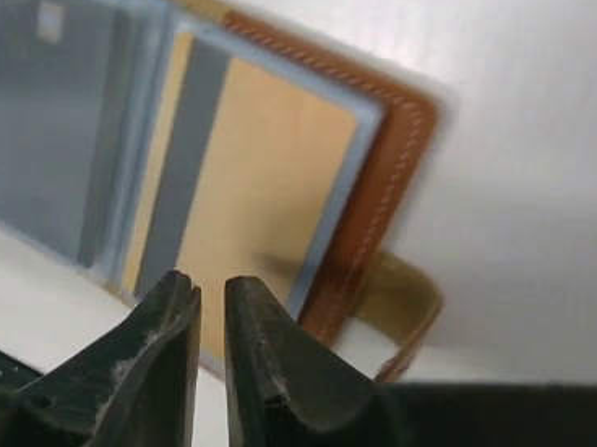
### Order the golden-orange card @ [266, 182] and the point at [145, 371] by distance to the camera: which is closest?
The point at [145, 371].

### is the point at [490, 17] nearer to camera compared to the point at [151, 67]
Yes.

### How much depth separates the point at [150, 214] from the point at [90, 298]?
0.033m.

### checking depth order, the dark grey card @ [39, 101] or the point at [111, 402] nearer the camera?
The point at [111, 402].

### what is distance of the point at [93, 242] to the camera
0.201m.

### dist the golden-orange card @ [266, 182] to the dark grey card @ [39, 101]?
0.078m.

